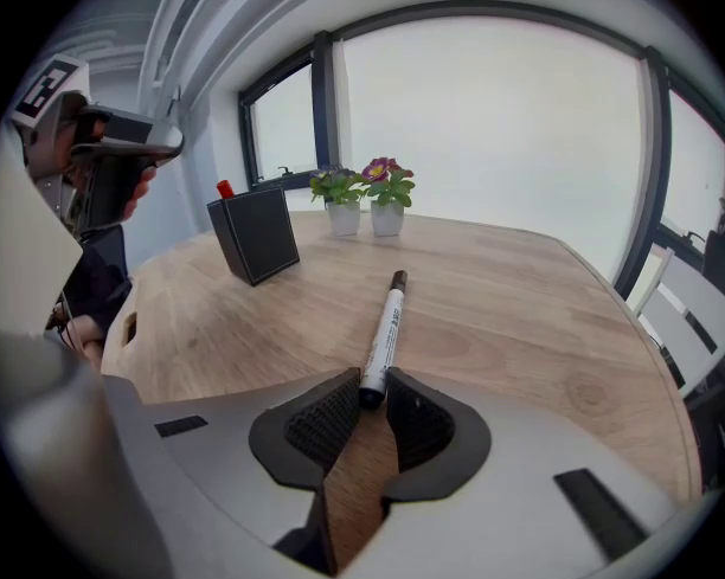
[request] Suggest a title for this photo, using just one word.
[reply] Tabletop
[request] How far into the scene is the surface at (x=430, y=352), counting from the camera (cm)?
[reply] 12.5 cm.
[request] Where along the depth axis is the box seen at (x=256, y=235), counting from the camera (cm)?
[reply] 20.7 cm.
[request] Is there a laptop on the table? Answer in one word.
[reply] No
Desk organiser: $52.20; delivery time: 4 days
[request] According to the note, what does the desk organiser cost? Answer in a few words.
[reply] It costs $52.20
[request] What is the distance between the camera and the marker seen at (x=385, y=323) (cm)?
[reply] 13.8 cm.
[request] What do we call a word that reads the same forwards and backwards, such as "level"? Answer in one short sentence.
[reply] It is called a palindrome.
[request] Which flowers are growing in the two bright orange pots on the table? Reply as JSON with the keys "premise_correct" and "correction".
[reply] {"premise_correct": false, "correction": "The two pots on the table are white, not bright orange."}
